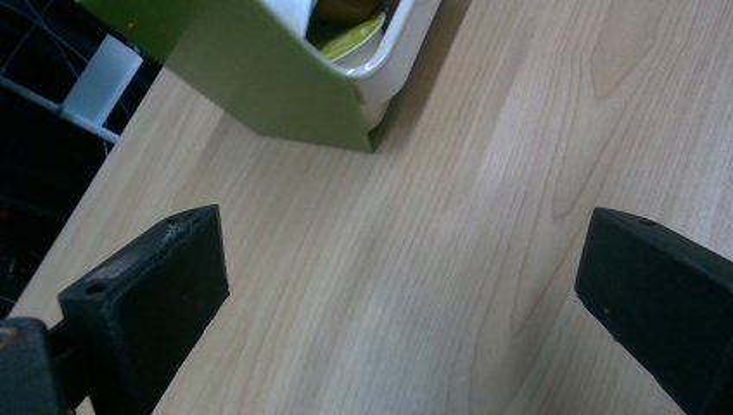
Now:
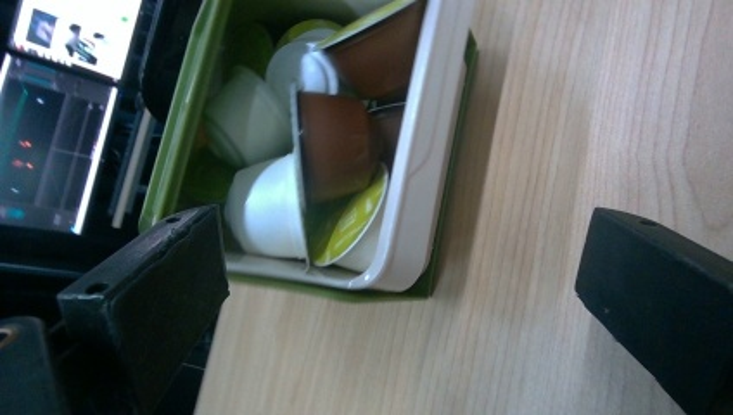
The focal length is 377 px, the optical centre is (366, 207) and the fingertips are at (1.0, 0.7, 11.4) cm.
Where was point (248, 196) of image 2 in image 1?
out of view
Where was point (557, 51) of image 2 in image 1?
out of view
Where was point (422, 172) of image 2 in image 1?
[424, 8]
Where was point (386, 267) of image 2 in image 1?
[384, 63]
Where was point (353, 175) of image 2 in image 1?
[356, 4]
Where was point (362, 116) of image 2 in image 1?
out of view
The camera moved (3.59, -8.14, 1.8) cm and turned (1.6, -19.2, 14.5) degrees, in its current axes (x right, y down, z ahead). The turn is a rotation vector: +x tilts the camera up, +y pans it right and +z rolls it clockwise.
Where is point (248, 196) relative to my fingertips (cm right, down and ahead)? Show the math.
Same point in image 1: out of view, so can't triangulate
Depth by eye ≈ 16.3 cm
Right of the camera = (x - centre x) * depth / focal length = (248 - 366) * 16.3 / 377 = -5.1 cm
Down from the camera = (y - centre y) * depth / focal length = (196 - 207) * 16.3 / 377 = -0.5 cm
Offset = (right, down, depth) - fingertips = (-5.1, -0.5, 16.3) - (1.0, 0.7, 11.4) = (-6.1, -1.2, 4.9) cm
Between the fingers? no
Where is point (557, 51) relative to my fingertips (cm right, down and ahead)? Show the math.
Same point in image 1: out of view, so can't triangulate
Depth by eye ≈ 16.5 cm
Right of the camera = (x - centre x) * depth / focal length = (557 - 366) * 16.5 / 377 = 8.4 cm
Down from the camera = (y - centre y) * depth / focal length = (51 - 207) * 16.5 / 377 = -6.8 cm
Offset = (right, down, depth) - fingertips = (8.4, -6.8, 16.5) - (1.0, 0.7, 11.4) = (7.4, -7.5, 5.1) cm
Between the fingers? no
